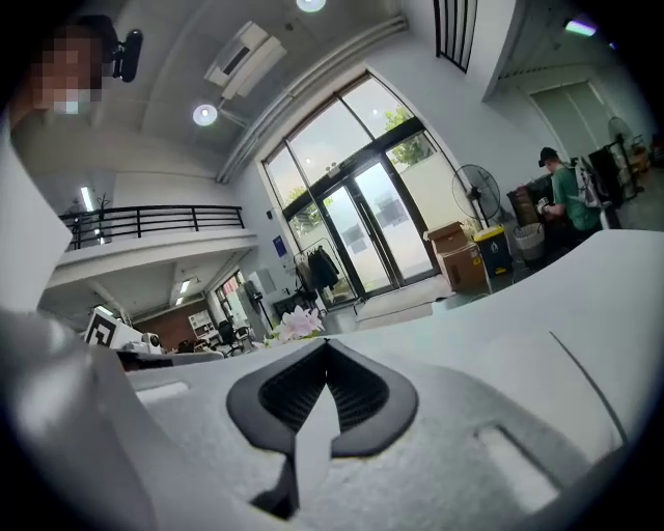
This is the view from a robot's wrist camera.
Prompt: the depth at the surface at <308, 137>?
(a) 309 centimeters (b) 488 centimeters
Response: a

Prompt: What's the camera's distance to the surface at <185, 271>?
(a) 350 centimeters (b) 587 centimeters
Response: a

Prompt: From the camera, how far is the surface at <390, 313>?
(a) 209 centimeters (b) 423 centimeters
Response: a

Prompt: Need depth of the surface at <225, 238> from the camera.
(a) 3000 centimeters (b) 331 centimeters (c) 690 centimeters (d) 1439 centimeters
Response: b

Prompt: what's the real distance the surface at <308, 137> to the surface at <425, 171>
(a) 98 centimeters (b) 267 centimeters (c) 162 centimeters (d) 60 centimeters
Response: b

